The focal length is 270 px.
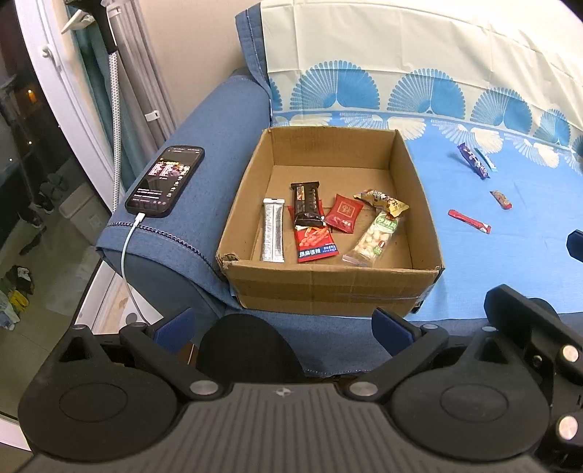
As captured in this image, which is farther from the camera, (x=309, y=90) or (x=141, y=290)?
(x=309, y=90)

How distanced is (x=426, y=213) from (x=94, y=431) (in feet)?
1.347

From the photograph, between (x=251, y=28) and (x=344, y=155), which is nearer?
(x=344, y=155)

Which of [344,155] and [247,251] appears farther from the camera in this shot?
[344,155]

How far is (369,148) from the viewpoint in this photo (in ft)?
1.766

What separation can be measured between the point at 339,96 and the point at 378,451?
856 millimetres

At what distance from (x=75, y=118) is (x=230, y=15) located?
0.706 meters

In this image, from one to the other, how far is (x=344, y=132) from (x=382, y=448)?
56.4cm

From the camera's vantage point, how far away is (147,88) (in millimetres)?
814

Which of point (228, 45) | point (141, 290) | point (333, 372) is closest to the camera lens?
point (141, 290)

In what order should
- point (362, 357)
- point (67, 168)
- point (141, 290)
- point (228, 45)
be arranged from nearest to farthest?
point (141, 290) → point (362, 357) → point (228, 45) → point (67, 168)

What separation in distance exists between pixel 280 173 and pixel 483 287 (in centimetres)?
48.2

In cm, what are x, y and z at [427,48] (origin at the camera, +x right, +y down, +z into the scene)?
(42.5, -58.6, 57.2)

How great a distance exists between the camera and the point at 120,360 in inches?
3.21

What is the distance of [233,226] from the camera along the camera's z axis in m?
0.385

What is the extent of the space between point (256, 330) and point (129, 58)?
84.5cm

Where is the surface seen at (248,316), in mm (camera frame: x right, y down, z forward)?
(-59, 115, 419)

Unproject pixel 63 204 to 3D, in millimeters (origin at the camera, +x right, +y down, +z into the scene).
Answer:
(-1124, -198, 1024)

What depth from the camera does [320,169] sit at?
0.592m

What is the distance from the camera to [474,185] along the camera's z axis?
55.2 centimetres

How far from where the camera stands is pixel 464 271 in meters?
0.419

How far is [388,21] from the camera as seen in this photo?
0.544 metres

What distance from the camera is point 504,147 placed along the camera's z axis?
0.634 metres
